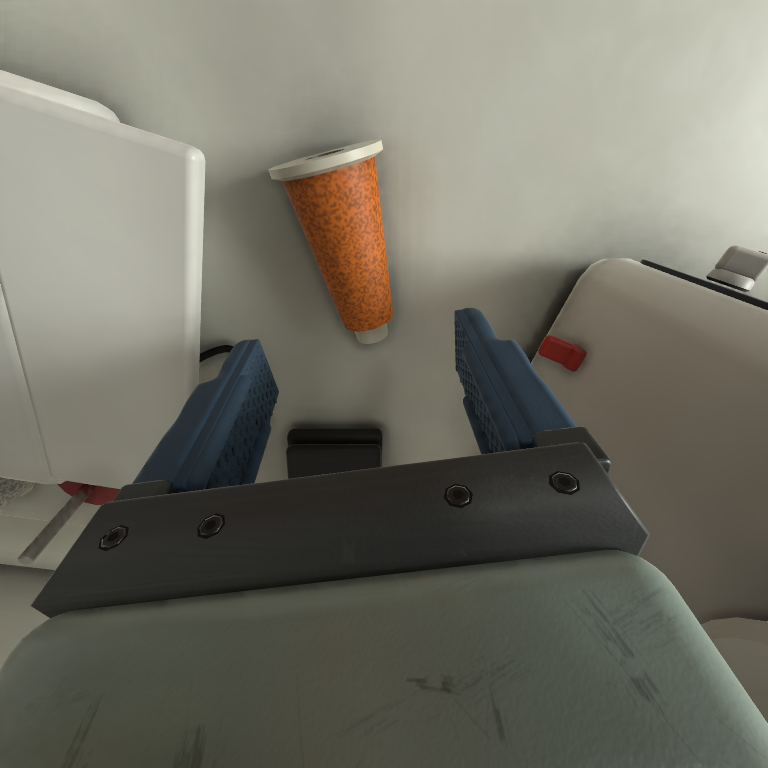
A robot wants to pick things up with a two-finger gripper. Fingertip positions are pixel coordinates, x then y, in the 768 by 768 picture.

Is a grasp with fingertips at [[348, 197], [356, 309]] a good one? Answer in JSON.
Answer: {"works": false, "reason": "too_narrow"}

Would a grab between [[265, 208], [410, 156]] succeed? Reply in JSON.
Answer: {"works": true}

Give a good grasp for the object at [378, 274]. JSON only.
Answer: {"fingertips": [[301, 260], [403, 235]]}

